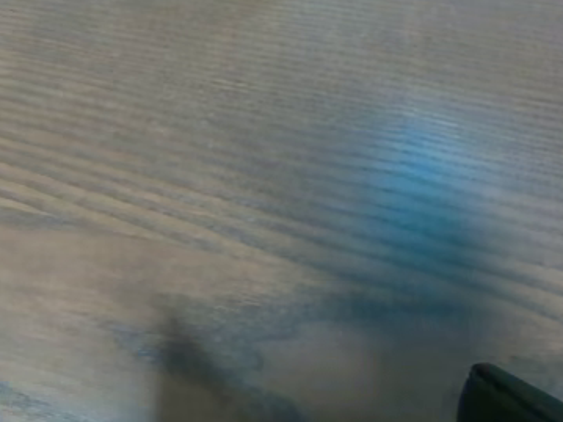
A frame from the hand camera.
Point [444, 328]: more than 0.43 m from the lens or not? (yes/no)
no
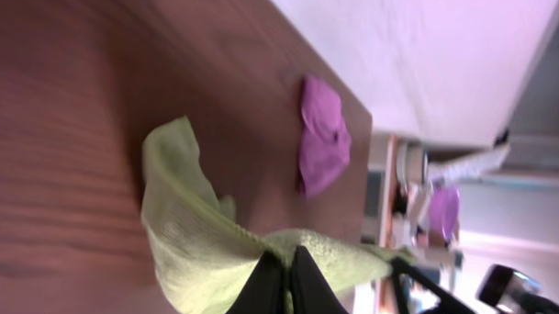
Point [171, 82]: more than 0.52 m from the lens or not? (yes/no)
no
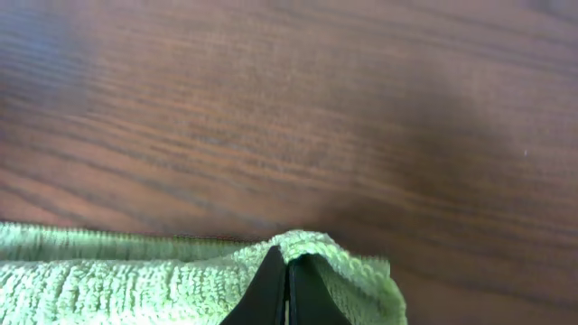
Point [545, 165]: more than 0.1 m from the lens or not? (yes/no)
yes
